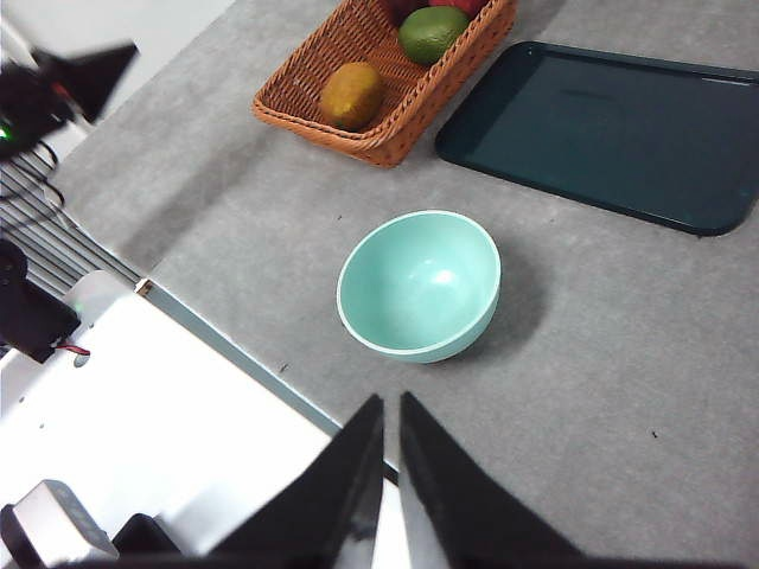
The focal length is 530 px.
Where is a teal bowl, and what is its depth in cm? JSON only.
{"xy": [420, 281], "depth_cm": 42.2}
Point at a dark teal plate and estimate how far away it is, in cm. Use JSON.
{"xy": [646, 139], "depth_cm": 43.6}
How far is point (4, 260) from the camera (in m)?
0.464
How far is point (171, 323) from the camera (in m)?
0.512
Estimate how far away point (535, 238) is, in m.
0.426
